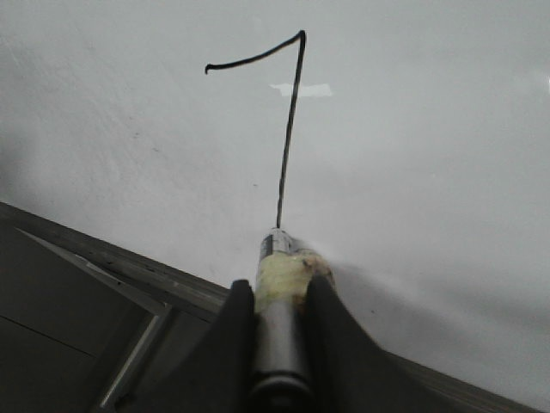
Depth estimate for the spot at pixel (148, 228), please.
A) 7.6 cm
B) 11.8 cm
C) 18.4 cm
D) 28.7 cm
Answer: D) 28.7 cm
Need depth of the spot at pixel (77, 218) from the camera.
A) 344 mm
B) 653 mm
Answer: A) 344 mm
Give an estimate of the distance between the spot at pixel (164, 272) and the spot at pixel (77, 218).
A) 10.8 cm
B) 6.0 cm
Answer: A) 10.8 cm
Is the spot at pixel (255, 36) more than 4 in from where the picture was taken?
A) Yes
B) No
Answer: A) Yes
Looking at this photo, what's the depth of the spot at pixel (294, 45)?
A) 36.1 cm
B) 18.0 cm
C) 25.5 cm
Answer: B) 18.0 cm
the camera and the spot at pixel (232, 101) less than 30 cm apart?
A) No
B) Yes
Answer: B) Yes
